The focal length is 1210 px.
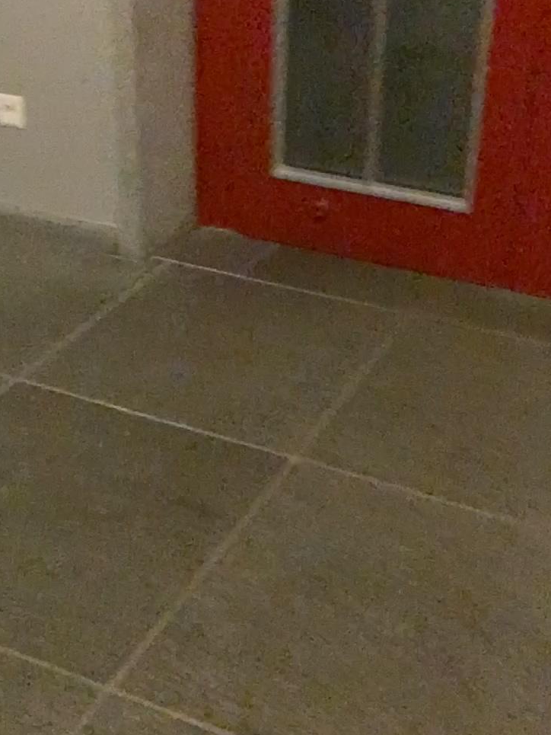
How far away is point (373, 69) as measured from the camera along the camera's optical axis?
2.98 meters

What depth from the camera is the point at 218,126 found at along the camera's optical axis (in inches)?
126

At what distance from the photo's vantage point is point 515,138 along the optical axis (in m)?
2.88

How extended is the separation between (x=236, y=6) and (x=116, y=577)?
160cm

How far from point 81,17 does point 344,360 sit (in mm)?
1073

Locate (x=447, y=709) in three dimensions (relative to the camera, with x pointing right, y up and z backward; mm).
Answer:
(258, -512, -1845)

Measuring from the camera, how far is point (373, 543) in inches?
86.1

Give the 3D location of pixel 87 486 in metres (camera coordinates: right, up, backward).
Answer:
(-0.36, -0.23, -2.31)

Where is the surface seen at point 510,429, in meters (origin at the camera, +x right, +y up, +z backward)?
(0.48, -0.13, -2.51)

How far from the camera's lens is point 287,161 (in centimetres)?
319

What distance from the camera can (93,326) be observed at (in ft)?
9.39

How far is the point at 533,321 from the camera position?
2927 millimetres

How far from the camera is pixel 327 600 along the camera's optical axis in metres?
2.06

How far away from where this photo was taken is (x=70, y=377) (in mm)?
2652
